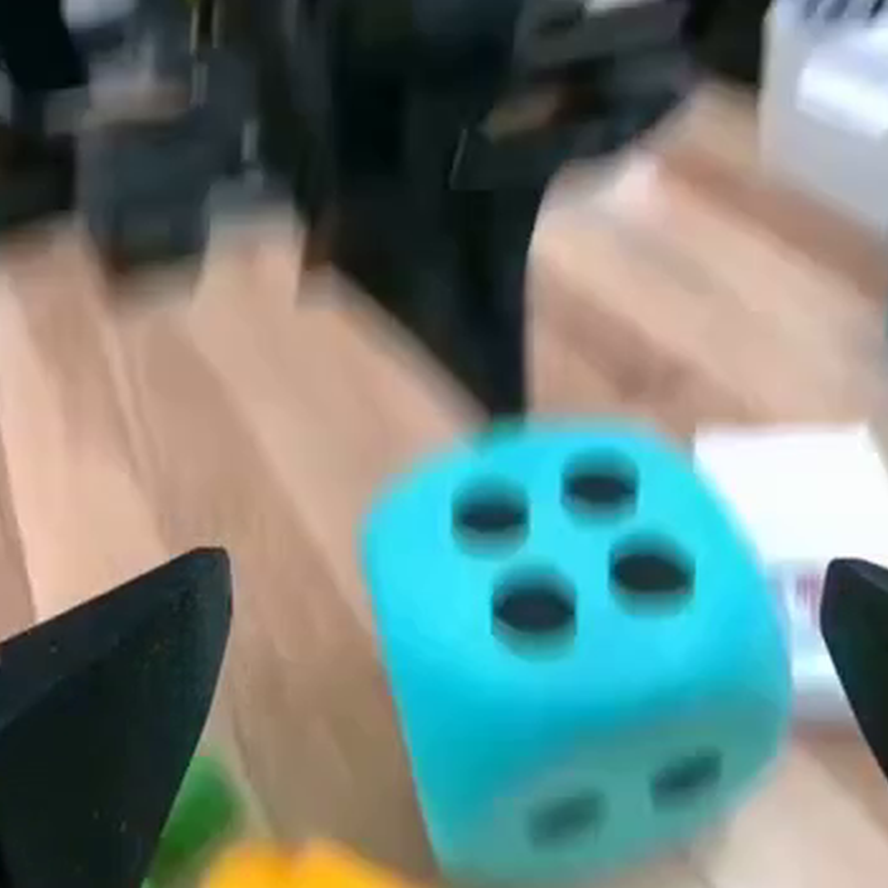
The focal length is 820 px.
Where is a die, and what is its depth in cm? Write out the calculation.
Position in the image: (580, 621)
Edges: (394, 691), (769, 596)
Size in the image = √((769 - 394)² + (691 - 596)²) = 387 px
Actual size ≈ 7.4 cm
Distance = focal length · actual size / size in the image = 820 · 7.4 / 387 = 15.7 cm
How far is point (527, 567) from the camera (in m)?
0.168
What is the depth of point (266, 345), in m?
0.366
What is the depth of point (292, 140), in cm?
22.3
